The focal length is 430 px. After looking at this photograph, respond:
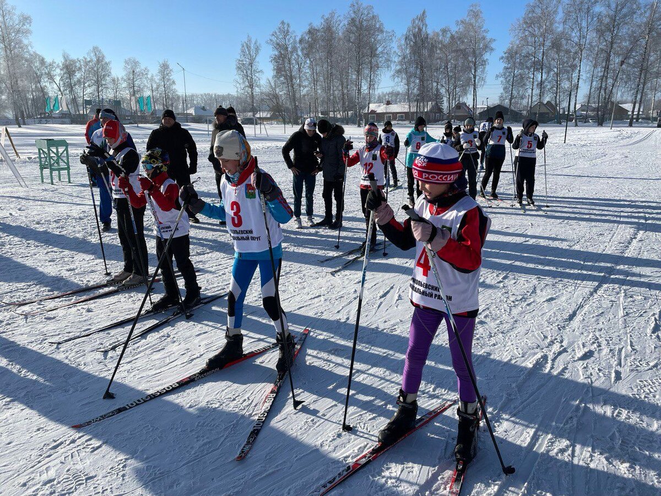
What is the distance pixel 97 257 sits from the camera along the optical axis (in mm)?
6043

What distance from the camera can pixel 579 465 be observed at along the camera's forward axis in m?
2.47

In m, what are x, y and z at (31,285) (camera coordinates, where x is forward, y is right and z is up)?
(5.05, -3.54, -0.44)

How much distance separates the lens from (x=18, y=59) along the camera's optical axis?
42156mm

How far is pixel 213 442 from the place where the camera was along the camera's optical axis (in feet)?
8.85

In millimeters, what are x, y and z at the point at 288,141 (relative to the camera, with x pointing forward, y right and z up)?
(7520, -744, 1882)

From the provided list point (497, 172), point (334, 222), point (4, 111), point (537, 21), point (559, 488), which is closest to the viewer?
point (559, 488)

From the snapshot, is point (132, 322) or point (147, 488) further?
point (132, 322)

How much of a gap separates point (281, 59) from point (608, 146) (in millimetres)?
34598

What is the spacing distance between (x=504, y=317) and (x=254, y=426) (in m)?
2.79

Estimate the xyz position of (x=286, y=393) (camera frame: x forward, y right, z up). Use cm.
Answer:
(321, -33, -110)

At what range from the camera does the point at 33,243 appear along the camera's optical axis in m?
6.46

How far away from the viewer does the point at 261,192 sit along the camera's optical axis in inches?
116

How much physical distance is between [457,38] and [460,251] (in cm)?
4932

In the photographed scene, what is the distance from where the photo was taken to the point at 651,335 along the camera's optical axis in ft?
13.0

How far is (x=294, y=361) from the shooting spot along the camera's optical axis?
3592 millimetres

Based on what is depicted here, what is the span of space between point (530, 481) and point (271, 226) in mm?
2339

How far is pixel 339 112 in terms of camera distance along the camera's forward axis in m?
51.2

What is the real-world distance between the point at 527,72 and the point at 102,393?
4988 centimetres

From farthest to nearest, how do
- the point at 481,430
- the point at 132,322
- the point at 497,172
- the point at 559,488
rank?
the point at 497,172 > the point at 132,322 > the point at 481,430 > the point at 559,488

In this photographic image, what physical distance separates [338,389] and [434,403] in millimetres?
715

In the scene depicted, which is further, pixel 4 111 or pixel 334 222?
pixel 4 111

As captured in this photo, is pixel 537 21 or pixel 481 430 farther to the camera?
pixel 537 21
